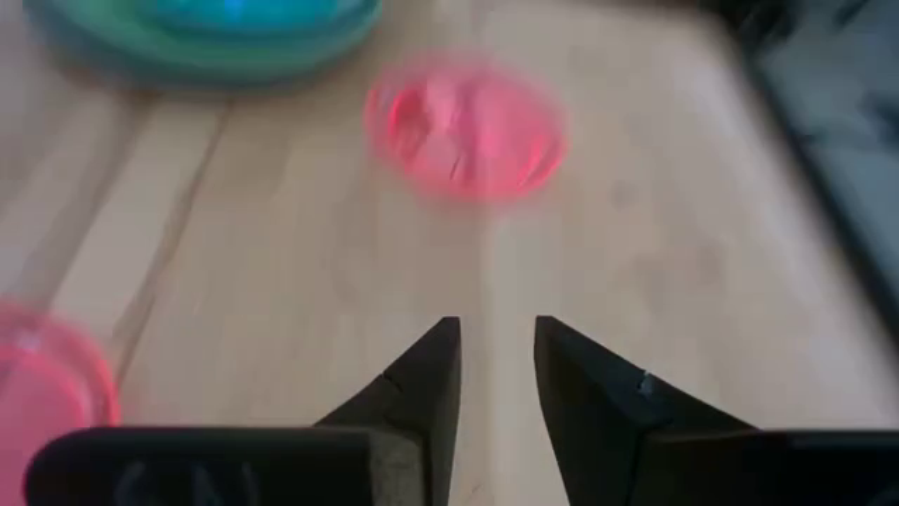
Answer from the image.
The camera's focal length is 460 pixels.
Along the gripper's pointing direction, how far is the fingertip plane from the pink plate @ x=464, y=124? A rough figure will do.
About 29 cm, forward only.
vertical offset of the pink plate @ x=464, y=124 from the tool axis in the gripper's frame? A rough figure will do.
The gripper should go 3 cm up.
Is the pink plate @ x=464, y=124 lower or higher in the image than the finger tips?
In the image, the pink plate @ x=464, y=124 appears higher than the finger tips.
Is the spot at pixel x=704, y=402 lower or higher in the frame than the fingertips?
The spot at pixel x=704, y=402 is lower in the frame.
